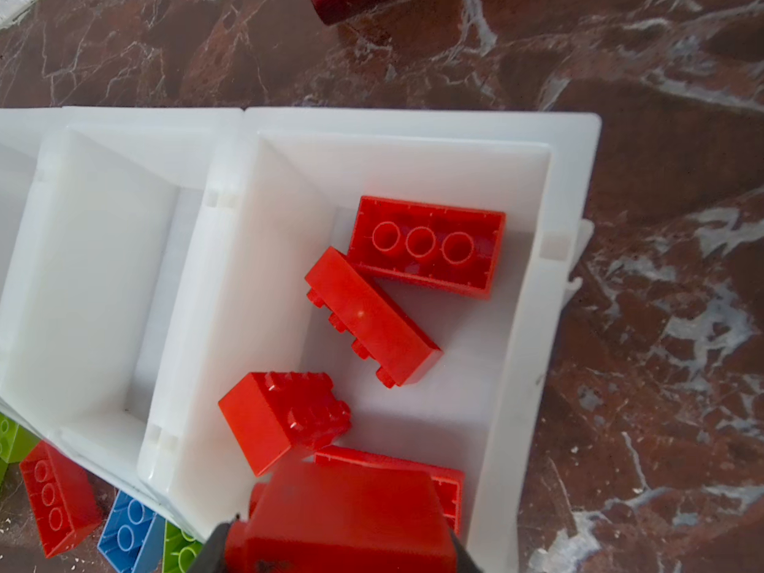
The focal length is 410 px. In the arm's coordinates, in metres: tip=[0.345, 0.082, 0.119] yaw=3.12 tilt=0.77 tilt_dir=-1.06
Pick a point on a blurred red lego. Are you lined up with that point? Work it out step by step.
Blurred red lego: pixel (346, 560)
Going straight down, the gripper lands at: (322, 543)
Gap right in the picture: about 0.016 m
Gap up in the picture: about 0.006 m, ignoring height (the point only appears below the landing spot because of the viewpoint)
Picture right, in the arm's axes = (cos(yaw), sin(yaw)) = (cos(3.12), sin(3.12)) = (-1.000, 0.022)
Picture up, in the arm's axes = (-sin(yaw), cos(yaw)) = (-0.022, -1.000)
Move = gap right * picture right + gap up * picture up = 0.016 * (-1.000, 0.022) + 0.006 * (-0.022, -1.000) = (-0.016, -0.006) m
Target = tip + move = (0.345, 0.082) + (-0.016, -0.006) = (0.329, 0.076) m
Length of the move = sqrt((-0.016)^2 + (-0.006)^2) = 0.017 m
Lined up (within 0.02 m)? 0.017 < 0.02, so yes
